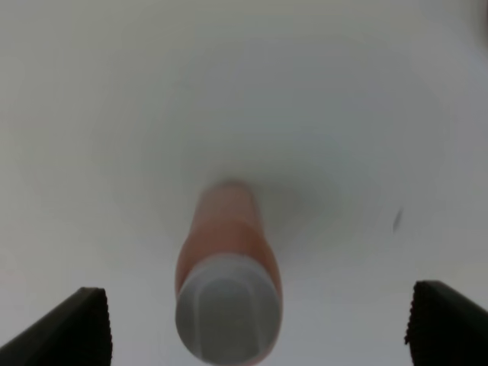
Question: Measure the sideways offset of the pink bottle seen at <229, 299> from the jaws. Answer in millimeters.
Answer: 8 mm left

